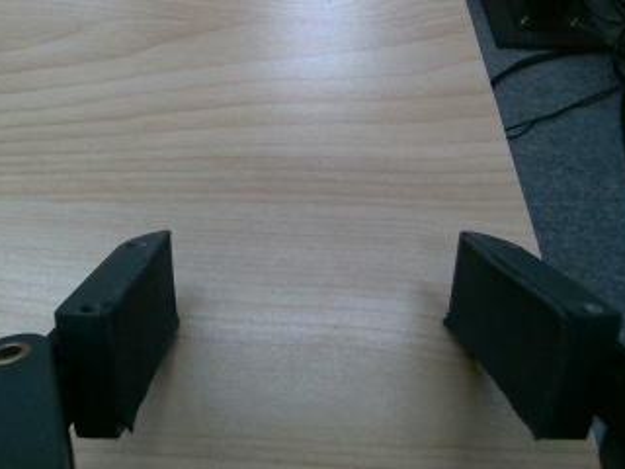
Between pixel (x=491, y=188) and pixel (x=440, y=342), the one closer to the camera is pixel (x=440, y=342).
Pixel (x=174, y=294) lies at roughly 101 millimeters from the camera.
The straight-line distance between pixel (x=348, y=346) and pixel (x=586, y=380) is 49 millimeters.
